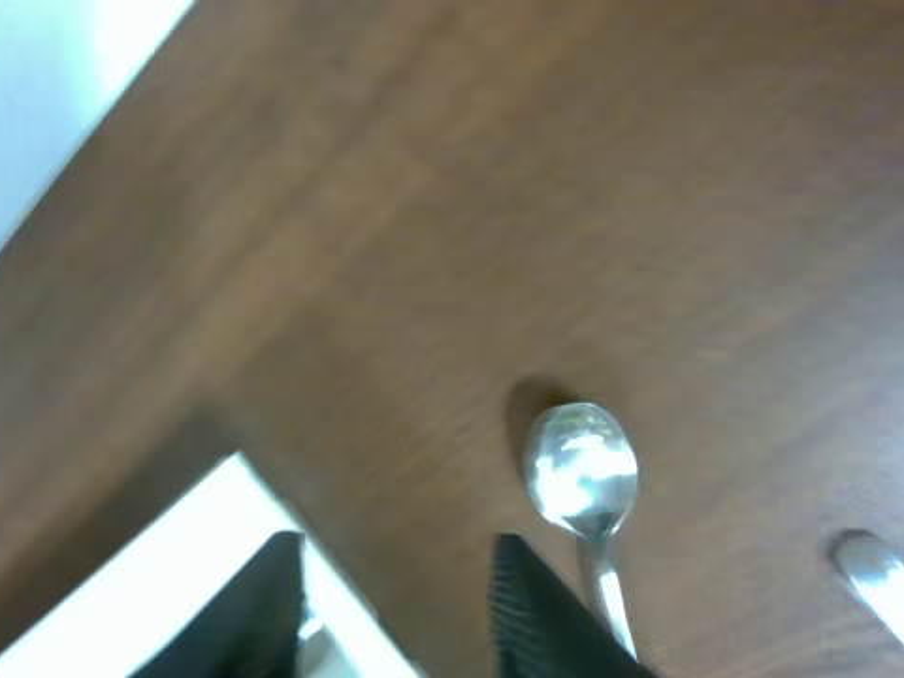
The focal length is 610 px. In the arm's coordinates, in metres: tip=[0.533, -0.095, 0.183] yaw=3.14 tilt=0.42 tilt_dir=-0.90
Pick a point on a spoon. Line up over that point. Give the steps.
Spoon: pixel (887, 586)
Going straight down, the gripper lands at: (506, 374)
Error right in the picture ~ 0.152 m
Error up in the picture ~ -0.079 m
Picture right, in the arm's axes = (cos(yaw), sin(yaw)) = (cos(3.14), sin(3.14)) = (-1.000, 0.002)
Picture up, in the arm's axes = (-sin(yaw), cos(yaw)) = (-0.002, -1.000)
Move = error right * picture right + error up * picture up = 0.152 * (-1.000, 0.002) + (-0.079) * (-0.002, -1.000) = (-0.152, 0.079) m
Goal = tip + move = (0.533, -0.095) + (-0.152, 0.079) = (0.381, -0.016) m
Length of the move = sqrt((-0.152)**2 + 0.079**2) = 0.171 m
Lined up already (within 0.02 m)? 0.171 >= 0.02, so no
